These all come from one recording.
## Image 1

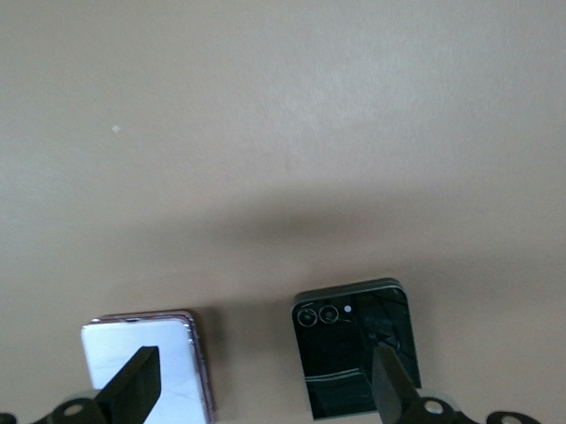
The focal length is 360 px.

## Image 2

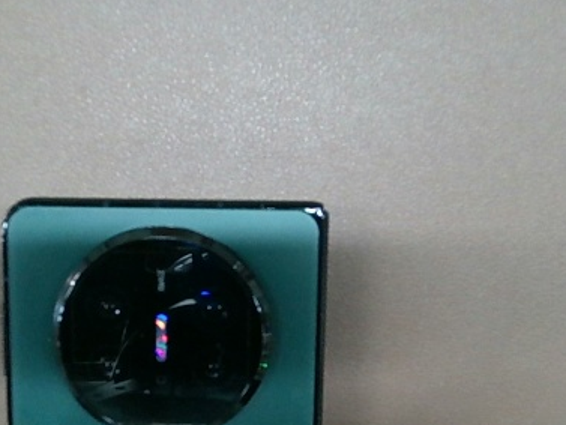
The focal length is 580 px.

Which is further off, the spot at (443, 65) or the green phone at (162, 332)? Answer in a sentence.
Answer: The spot at (443, 65) sits farther back.
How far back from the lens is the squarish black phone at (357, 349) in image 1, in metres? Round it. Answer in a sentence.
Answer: It's 0.22 m away.
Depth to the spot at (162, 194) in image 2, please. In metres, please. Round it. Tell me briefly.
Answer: 0.13 m.
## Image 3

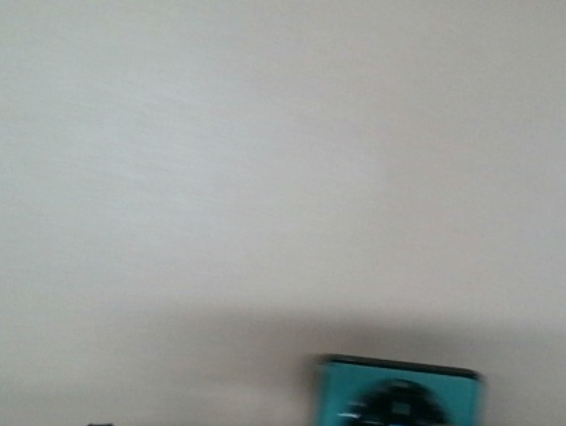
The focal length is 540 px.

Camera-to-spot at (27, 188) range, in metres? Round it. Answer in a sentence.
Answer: It's 0.23 m away.
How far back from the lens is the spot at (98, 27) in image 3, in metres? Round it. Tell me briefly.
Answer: 0.24 m or so.
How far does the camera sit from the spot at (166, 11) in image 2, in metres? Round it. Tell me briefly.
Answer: 0.13 m, roughly.
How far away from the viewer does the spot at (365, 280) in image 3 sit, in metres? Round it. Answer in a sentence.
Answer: I'd say 0.23 m.
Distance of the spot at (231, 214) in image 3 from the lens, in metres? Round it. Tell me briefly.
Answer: Around 0.24 m.
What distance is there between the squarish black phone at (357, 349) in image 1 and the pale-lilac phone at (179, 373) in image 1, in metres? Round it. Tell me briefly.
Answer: roughly 0.11 m
